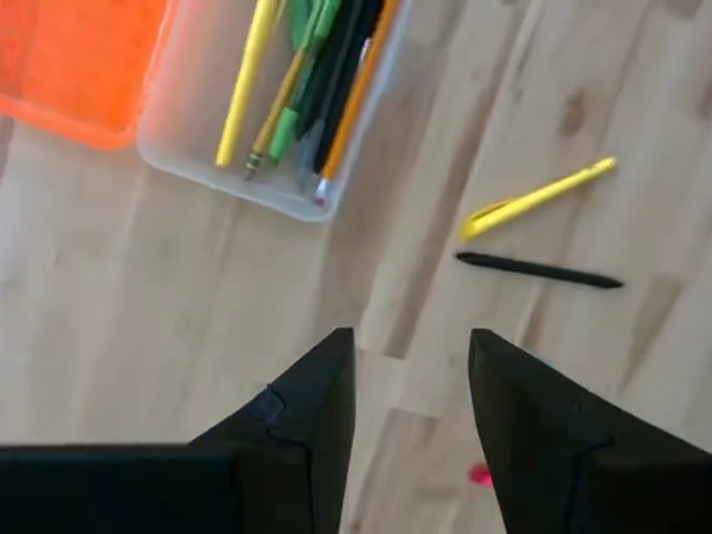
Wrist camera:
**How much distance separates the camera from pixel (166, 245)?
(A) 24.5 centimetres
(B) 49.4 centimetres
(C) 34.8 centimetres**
C

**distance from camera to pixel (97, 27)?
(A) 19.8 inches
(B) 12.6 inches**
B

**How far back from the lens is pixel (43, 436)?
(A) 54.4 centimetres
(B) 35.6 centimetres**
B

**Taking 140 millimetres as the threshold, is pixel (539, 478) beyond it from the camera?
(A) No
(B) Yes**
A

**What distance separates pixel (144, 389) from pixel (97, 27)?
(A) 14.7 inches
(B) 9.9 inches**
B

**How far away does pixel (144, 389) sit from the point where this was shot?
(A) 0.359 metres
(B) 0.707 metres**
A

